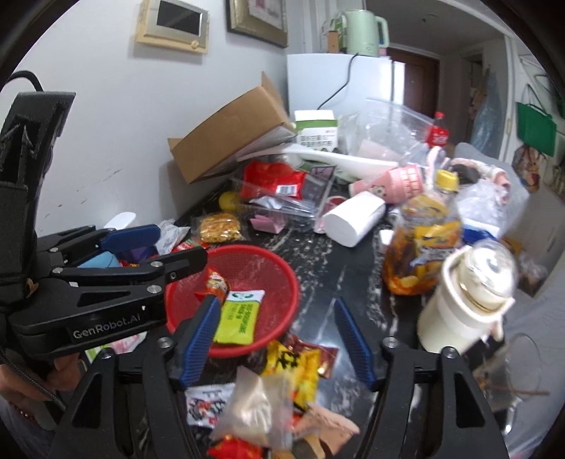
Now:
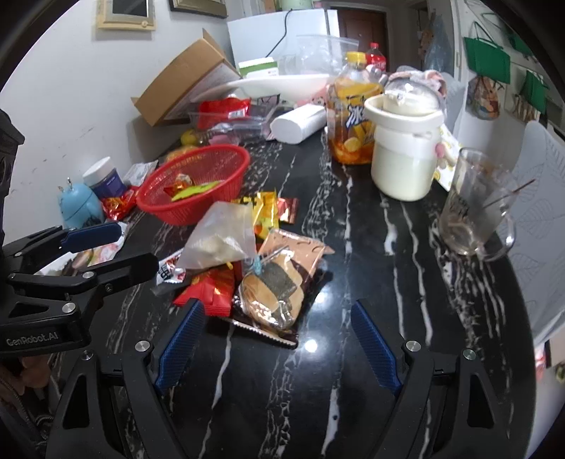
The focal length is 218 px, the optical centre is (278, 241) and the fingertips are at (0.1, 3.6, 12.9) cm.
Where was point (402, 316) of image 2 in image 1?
out of view
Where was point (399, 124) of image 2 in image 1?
[466, 318]
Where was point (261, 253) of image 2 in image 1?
[294, 431]
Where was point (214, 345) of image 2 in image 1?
out of view
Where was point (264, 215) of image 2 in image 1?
[303, 378]
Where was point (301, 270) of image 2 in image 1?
[325, 447]
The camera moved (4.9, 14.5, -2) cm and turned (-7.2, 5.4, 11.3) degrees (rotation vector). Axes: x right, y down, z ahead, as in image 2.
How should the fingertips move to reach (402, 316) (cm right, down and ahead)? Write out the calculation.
In image 1: out of view, so can't triangulate
Depth by eye ~ 16.9 cm
Right of the camera ~ 11.5 cm
Down from the camera ~ 7.0 cm
Offset = (right, down, depth) - fingertips = (11.5, 7.0, 16.9) - (0.1, 3.6, 12.9) = (11.4, 3.4, 4.0) cm
If I closed now, would that point be between the fingertips? no
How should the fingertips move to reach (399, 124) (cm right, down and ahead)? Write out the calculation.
In image 1: (466, 318)
Lens distortion: too large to triangulate
Depth by eye ~ 18.0 cm
Right of the camera ~ 12.9 cm
Down from the camera ~ -12.4 cm
Offset = (right, down, depth) - fingertips = (12.9, -12.4, 18.0) - (0.1, 3.6, 12.9) = (12.8, -16.0, 5.1) cm
If I closed now, would that point be between the fingertips? no
